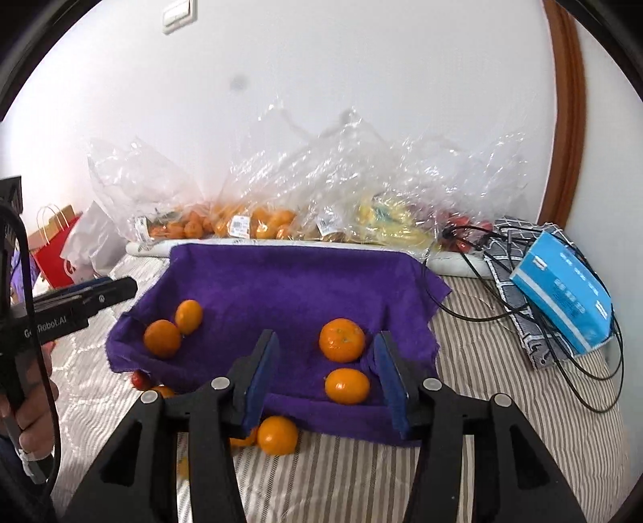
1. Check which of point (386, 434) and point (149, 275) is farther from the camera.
Point (149, 275)
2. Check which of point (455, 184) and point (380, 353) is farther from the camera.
Point (455, 184)
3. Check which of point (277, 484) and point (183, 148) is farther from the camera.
Point (183, 148)
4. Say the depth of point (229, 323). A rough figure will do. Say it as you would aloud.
Twenty-seven centimetres
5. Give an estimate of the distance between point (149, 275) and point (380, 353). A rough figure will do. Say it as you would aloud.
Forty-three centimetres
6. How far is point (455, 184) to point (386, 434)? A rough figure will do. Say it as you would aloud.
Thirty-two centimetres
